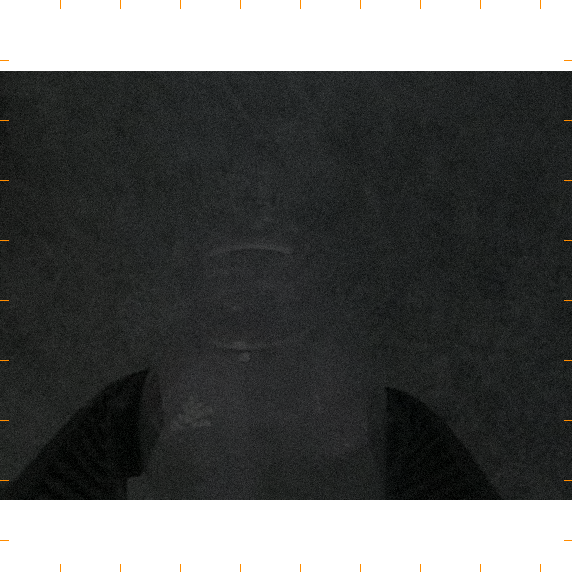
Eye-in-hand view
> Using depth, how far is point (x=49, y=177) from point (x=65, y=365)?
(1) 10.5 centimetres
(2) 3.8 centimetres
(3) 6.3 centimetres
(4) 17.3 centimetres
(3) 6.3 centimetres
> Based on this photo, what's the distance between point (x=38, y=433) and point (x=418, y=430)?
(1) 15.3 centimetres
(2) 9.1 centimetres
(1) 15.3 centimetres
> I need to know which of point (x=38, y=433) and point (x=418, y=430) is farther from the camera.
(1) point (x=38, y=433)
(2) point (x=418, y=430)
(1) point (x=38, y=433)
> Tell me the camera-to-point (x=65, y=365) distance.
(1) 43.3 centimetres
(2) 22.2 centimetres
(2) 22.2 centimetres
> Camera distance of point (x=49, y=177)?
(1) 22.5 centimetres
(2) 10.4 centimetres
(1) 22.5 centimetres
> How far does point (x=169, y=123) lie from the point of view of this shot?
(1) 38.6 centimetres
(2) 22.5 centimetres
(2) 22.5 centimetres
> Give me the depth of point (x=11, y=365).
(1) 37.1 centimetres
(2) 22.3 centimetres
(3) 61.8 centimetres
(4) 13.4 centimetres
(2) 22.3 centimetres
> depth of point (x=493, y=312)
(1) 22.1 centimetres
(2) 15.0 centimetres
(1) 22.1 centimetres
